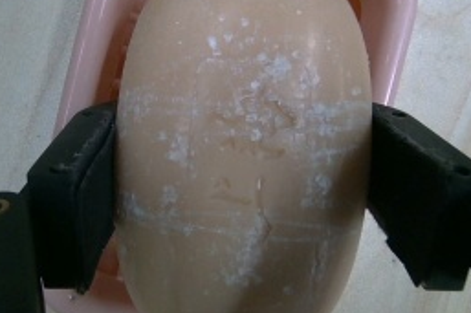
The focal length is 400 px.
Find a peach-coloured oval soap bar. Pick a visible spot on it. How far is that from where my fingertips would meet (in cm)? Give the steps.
Where the fingertips would meet: at (237, 131), depth ≈ 11.4 cm
Peach-coloured oval soap bar: at (244, 114), depth ≈ 7.4 cm
Forward = object depth − fingertip depth = 7.4 − 11.4 = -4.0 cm
Right of the fingertips ≈ -0.2 cm
Down from the fingertips ≈ -0.6 cm
Total distance = √(forward² + right² + down²) = √((-4.0)² + (-0.2)² + (-0.6)²) = 4.0 cm
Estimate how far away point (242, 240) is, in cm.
7.5
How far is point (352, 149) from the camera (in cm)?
7.9
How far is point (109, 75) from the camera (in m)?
0.103
